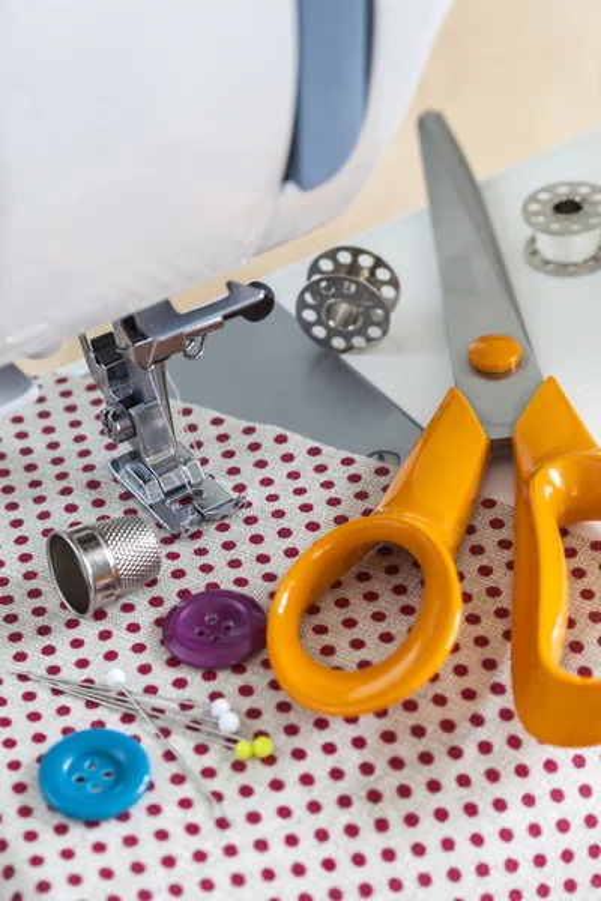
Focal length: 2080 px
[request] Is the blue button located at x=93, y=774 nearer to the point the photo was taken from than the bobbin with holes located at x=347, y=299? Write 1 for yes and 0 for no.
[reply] 1
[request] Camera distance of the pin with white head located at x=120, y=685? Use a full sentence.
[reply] Relative to the camera, the pin with white head located at x=120, y=685 sits at a depth of 38.9 centimetres.
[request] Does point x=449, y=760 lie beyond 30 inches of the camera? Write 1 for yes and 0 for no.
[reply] 0
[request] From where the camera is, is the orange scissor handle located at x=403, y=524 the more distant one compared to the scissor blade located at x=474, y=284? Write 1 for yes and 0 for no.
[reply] 0
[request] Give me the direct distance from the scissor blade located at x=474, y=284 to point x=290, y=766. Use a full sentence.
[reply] The real-world distance between the scissor blade located at x=474, y=284 and point x=290, y=766 is approximately 13.5 centimetres.
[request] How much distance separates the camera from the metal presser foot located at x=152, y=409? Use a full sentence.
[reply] From the lens, the metal presser foot located at x=152, y=409 is about 41.5 centimetres away.
